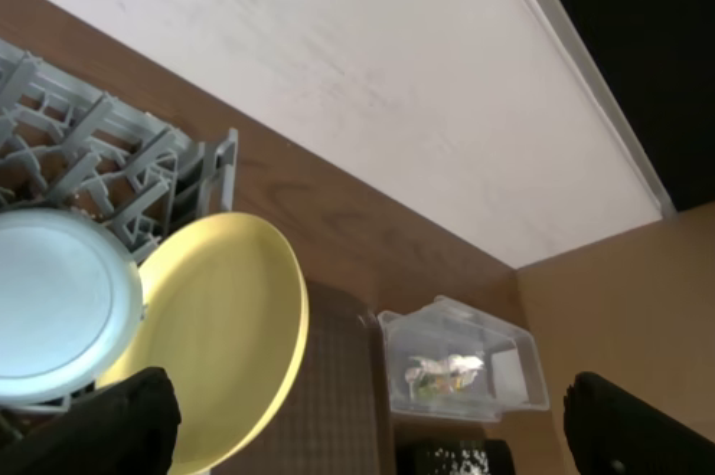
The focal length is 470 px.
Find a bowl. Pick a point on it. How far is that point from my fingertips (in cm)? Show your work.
Where the fingertips would meet: at (366, 393), depth ≈ 9.5 cm
Bowl: at (22, 302), depth ≈ 24.5 cm
Forward = object depth - fingertip depth = 24.5 - 9.5 = 15.0 cm
Right of the fingertips ≈ -18.3 cm
Down from the fingertips ≈ 0.6 cm
Straight-line distance = sqrt(forward^2 + right^2 + down^2) = sqrt(15.0^2 + (-18.3)^2 + 0.6^2) = 23.7 cm
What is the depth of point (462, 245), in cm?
100.3
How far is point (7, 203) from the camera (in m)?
0.34
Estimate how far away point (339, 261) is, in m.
0.66
